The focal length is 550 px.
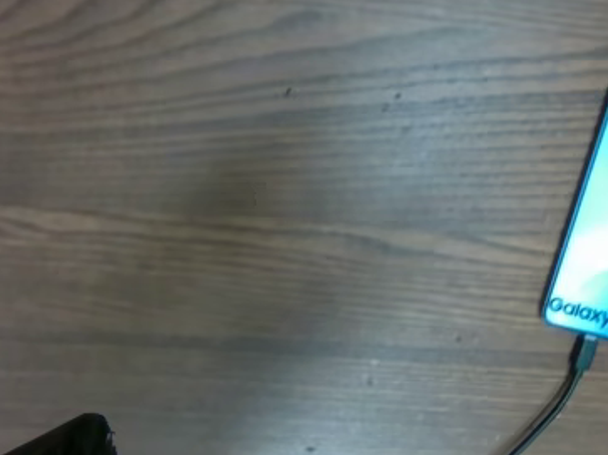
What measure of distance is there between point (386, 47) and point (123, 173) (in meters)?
0.165

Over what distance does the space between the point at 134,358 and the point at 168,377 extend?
0.022 meters

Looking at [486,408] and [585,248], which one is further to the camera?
[486,408]

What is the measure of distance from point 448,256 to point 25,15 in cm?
26.8

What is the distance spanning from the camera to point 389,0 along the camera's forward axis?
0.308 metres

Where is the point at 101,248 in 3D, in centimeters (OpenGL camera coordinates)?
(-11.5, -1.3, -33.3)

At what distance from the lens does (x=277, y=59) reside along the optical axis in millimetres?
315

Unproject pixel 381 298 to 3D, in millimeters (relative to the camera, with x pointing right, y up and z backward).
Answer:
(48, -44, -329)

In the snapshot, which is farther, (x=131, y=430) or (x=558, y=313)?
(x=131, y=430)

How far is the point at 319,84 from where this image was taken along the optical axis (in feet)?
1.035

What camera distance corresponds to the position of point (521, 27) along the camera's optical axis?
12.05 inches

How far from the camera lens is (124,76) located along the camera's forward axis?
12.61 inches

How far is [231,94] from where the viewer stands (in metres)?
0.319

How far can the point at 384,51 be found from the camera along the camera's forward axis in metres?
0.312

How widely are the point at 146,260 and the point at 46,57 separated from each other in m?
0.121

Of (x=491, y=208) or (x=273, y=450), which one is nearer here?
(x=491, y=208)

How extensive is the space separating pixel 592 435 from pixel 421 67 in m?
0.263

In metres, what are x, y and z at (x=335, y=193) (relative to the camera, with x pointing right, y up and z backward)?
(0.020, 0.020, -0.322)

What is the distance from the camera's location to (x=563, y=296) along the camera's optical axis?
0.315 meters

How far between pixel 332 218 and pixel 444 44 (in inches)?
4.70

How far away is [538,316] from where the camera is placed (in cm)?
32.5
